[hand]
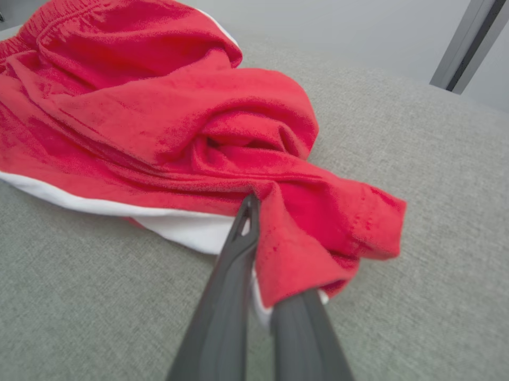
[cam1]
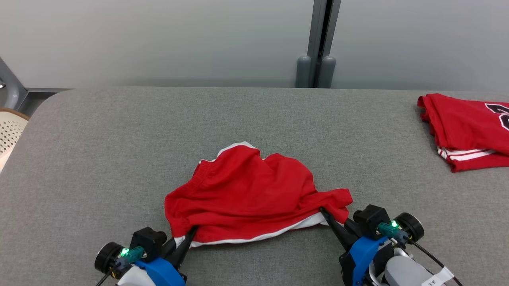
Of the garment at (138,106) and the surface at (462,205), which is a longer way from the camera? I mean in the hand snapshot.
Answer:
The surface at (462,205)
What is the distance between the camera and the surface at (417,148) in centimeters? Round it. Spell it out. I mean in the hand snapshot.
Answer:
Nineteen centimetres
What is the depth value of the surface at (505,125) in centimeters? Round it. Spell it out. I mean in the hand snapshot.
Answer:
Twenty-three centimetres
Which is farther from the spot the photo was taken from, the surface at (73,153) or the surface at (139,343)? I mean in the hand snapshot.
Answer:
The surface at (73,153)
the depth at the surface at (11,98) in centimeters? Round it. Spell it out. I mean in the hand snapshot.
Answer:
Sixteen centimetres
